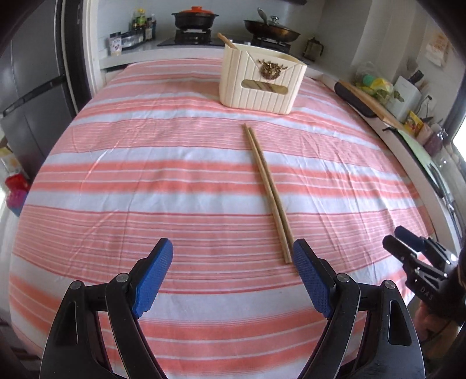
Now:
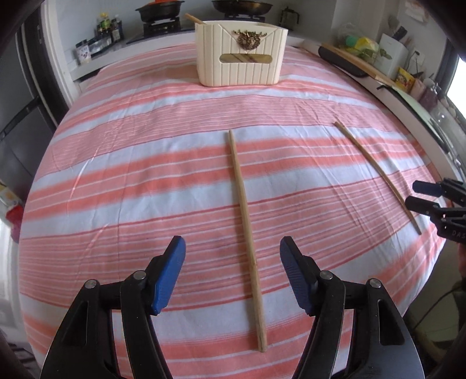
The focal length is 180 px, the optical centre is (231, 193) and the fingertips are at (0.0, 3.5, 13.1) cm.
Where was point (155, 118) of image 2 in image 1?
[175, 126]
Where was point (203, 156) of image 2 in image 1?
[212, 169]
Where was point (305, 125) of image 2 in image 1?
[306, 157]
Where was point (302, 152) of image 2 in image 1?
[298, 180]
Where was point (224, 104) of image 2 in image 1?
[238, 126]
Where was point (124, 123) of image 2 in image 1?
[145, 124]
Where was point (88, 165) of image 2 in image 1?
[107, 154]
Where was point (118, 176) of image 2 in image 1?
[134, 170]
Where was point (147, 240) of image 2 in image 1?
[152, 230]
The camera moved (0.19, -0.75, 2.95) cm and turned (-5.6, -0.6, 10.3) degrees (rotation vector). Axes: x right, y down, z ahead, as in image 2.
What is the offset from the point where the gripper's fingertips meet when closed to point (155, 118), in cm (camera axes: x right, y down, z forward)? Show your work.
Same point in image 1: (175, 126)
Lens distortion: too large to triangulate
Estimated depth ≈ 23.4 cm
Right of the camera ≈ -11.2 cm
Down from the camera ≈ -11.1 cm
From the fingertips = (right, down, depth) - fingertips = (-11.2, -11.1, 23.4) - (0.0, 3.5, 13.1) = (-11.2, -14.6, 10.3) cm
Between the fingers? no
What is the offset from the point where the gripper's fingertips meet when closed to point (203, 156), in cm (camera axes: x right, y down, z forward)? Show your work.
Same point in image 1: (212, 169)
Lens distortion: small
With the camera's turn undone = (212, 169) rotated by (5.6, 0.6, -10.3) degrees = (208, 155)
Shift in x = 208 - 203 = 5 px, too small to triangulate
Estimated depth ≈ 19.7 cm
Right of the camera = (x - centre x) * depth / focal length = (203 - 231) * 19.7 / 180 = -3.1 cm
Down from the camera = (y - centre y) * depth / focal length = (156 - 193) * 19.7 / 180 = -4.0 cm
From the fingertips = (right, down, depth) - fingertips = (-3.1, -4.0, 19.7) - (0.0, 3.5, 13.1) = (-3.1, -7.5, 6.6) cm
Between the fingers? no
